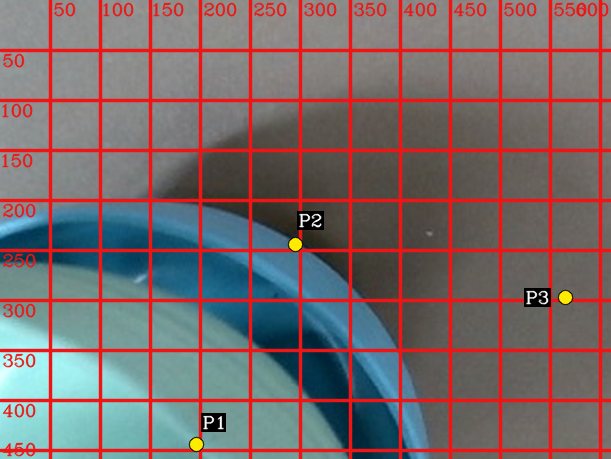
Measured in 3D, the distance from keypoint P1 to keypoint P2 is 3.5 inches.
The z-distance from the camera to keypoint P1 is 4.6 inches.
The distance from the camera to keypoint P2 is 7.8 inches.
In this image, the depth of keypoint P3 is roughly 7.5 inches.
